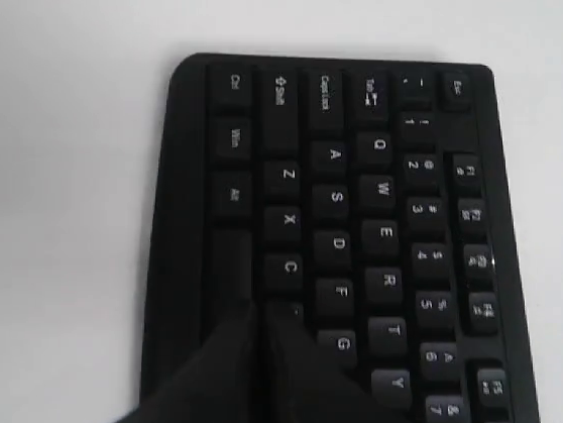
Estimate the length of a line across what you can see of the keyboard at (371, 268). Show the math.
Actual size ≈ 14.4 cm
Opposite edges: (151, 259), (518, 275)
Size in pixels = √((518 − 151)² + (275 − 259)²) = 367 px
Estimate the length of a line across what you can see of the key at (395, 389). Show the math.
Actual size ≈ 1.4 cm
Opposite edges: (371, 389), (411, 389)
Size in pixels = 411 − 371 = 40 px
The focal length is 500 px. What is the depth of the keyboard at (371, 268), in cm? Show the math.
Distance = focal length × actual size / size in pixels = 500 × 14.4 / 367 = 19.6 cm
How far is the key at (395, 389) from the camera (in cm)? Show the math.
Distance = focal length × actual size / size in pixels = 500 × 1.4 / 40 = 17.5 cm
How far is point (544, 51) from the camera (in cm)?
25.3
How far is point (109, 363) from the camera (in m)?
0.19
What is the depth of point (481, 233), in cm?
19.8
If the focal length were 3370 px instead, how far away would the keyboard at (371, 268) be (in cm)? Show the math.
Distance = focal length × actual size / size in pixels = 3370 × 14.4 / 367 = 132.2 cm
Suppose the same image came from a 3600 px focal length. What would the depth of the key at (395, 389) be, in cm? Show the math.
Distance = focal length × actual size / size in pixels = 3600 × 1.4 / 40 = 126.0 cm
